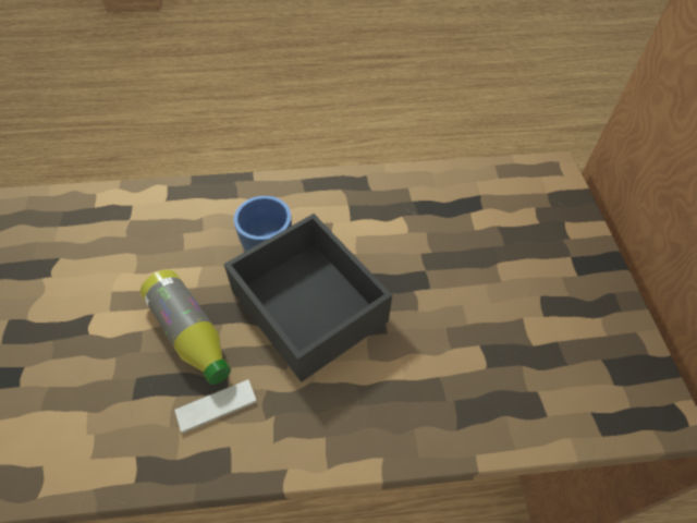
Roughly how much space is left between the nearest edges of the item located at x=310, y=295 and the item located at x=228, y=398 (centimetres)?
5.1

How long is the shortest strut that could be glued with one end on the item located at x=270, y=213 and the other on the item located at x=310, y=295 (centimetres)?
0.6

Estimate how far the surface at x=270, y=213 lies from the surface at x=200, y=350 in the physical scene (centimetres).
24.3

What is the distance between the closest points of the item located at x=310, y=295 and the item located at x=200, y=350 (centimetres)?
5.0

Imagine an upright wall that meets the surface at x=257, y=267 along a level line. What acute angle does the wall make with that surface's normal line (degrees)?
90

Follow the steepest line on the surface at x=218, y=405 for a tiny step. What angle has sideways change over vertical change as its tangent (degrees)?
90

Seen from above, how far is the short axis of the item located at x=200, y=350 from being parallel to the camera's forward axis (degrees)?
53

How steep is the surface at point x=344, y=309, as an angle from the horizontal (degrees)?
0

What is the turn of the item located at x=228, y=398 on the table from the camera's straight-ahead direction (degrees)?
64

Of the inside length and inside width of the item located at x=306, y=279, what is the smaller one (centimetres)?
12.9

